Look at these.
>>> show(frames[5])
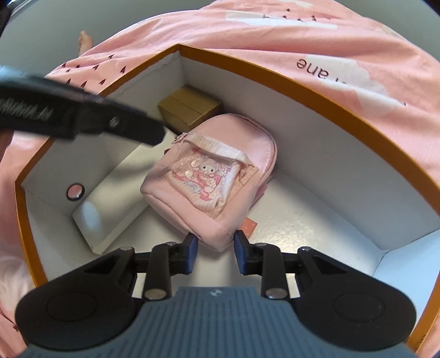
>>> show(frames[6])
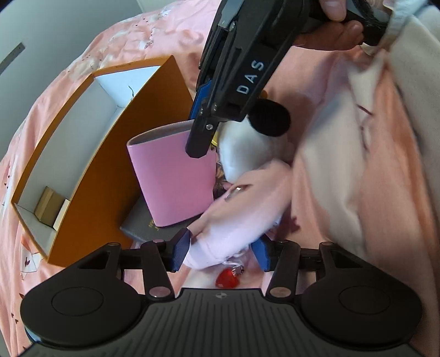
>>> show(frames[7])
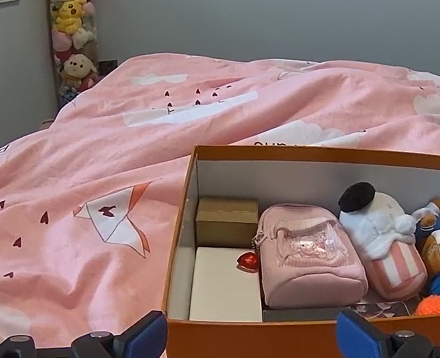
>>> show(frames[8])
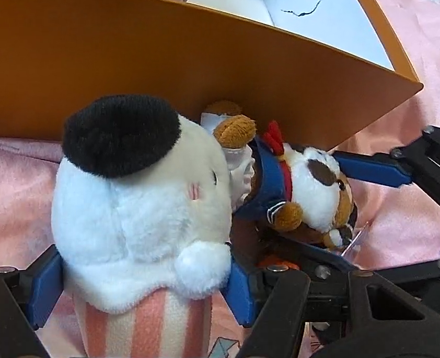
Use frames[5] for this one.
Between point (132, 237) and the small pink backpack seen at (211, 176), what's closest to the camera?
the small pink backpack seen at (211, 176)
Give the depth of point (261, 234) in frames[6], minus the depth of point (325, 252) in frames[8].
-2.7 inches
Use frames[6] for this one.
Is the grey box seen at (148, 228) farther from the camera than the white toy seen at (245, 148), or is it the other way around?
the grey box
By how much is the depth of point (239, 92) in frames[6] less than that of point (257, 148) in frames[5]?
3.2 inches
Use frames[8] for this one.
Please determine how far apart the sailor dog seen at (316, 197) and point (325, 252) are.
1.2 inches
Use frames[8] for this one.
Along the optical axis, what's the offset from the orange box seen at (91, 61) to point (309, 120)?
4.1 inches
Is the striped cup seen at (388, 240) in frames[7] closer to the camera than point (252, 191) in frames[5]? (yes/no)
no
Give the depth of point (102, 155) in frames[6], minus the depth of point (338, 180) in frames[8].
-1.7 inches
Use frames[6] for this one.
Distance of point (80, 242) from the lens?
7.0 inches
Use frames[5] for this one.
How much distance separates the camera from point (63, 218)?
7.1 inches
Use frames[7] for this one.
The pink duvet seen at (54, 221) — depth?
15.4 inches
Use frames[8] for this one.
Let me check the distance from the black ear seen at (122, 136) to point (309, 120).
7.2 inches
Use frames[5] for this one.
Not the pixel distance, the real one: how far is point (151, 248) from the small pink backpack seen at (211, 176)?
3.9 inches
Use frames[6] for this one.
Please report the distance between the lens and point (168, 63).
9.4 inches
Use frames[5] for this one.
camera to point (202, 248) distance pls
7.6 inches
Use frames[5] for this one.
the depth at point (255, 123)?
7.3 inches
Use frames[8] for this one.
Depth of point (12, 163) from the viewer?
7.3 inches
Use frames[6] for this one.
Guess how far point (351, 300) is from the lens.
1.8 inches
